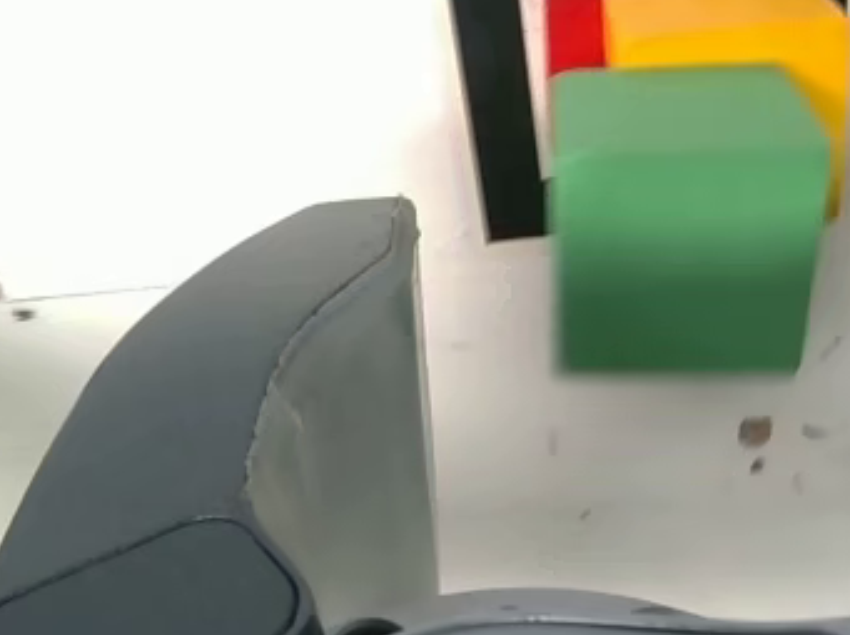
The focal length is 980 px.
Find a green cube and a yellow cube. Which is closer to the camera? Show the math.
Green cube: pixel (691, 183), depth ≈ 14.2 cm
Yellow cube: pixel (756, 16), depth ≈ 16.7 cm
Compare the depths: 14.2 < 16.7
Closer: green cube
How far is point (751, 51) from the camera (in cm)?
16.5
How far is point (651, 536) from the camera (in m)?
0.336
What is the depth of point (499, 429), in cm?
31.9
